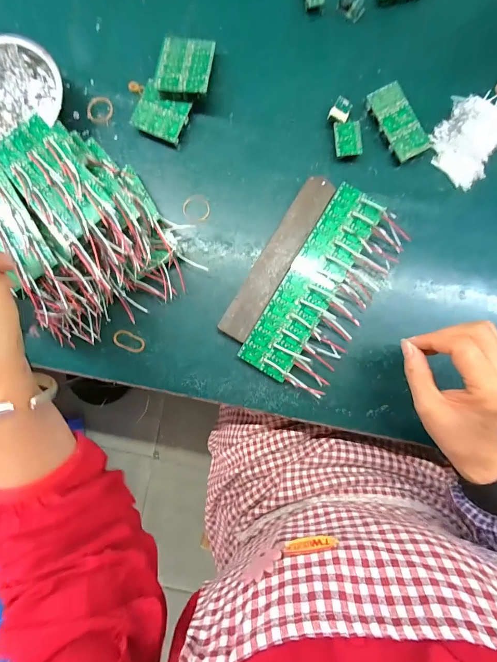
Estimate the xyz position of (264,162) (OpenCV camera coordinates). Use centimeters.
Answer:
(1.9, -19.6, 36.0)

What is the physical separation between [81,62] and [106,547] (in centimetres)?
51.9

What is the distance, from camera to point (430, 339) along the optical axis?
268 millimetres

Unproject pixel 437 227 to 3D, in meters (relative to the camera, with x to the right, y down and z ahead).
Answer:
(0.218, -0.120, 0.357)

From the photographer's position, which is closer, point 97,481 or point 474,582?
point 474,582

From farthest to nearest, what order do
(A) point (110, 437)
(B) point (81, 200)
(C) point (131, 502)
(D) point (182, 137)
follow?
(A) point (110, 437) → (D) point (182, 137) → (C) point (131, 502) → (B) point (81, 200)

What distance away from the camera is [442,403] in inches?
10.13

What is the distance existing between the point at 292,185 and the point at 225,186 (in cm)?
7.8

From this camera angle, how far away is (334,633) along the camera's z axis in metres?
0.18

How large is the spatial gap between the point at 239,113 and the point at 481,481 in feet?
1.46

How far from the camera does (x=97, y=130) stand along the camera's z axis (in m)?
0.36

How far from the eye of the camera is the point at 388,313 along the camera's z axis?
350 mm

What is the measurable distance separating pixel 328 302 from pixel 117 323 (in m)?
0.24

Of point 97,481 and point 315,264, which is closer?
point 97,481

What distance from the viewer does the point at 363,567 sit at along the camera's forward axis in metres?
0.21

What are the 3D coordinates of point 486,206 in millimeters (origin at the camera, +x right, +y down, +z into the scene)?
(275, -144, 356)

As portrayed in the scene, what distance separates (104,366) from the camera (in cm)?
35.5

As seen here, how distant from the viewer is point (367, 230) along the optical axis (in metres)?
0.34

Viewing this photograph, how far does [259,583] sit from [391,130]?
453 millimetres

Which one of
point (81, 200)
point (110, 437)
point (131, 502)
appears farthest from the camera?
point (110, 437)

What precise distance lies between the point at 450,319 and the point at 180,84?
39.7 cm

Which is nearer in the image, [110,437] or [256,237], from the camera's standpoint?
[256,237]

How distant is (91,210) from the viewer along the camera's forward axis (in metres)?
0.27
